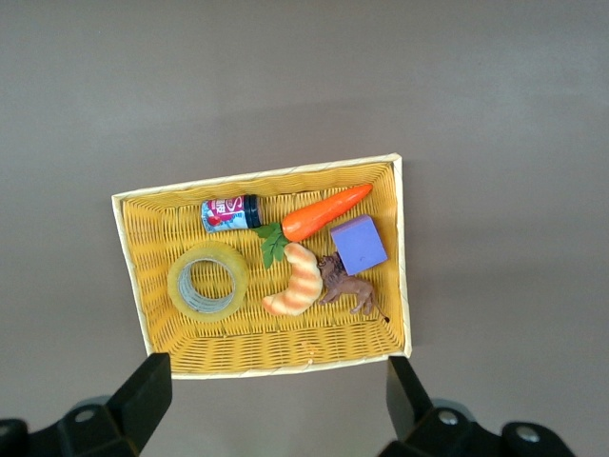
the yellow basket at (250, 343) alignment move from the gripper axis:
7 centimetres to the left / 17 centimetres down.
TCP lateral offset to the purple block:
8 centimetres to the right.
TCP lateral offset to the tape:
14 centimetres to the left.
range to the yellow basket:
58 centimetres.
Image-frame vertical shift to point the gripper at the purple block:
Up.
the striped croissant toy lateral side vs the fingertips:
Right.
